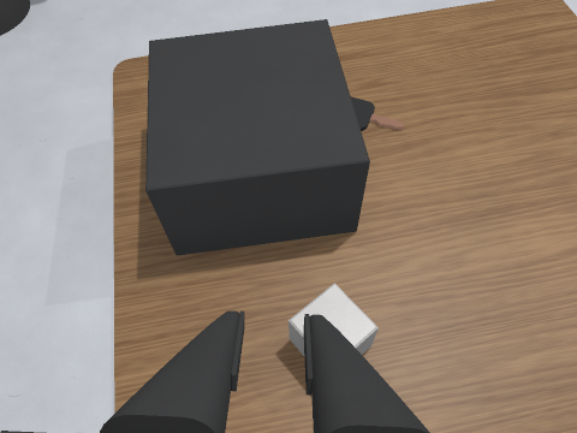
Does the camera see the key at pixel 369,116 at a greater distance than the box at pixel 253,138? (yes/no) Yes
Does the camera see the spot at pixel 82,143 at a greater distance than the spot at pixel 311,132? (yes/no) Yes
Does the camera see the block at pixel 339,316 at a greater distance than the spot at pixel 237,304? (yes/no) No
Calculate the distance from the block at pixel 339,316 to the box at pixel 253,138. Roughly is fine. About 101 mm
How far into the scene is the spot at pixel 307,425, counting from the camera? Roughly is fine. About 242 mm
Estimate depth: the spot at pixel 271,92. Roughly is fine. About 269 mm
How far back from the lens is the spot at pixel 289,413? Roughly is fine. About 245 mm
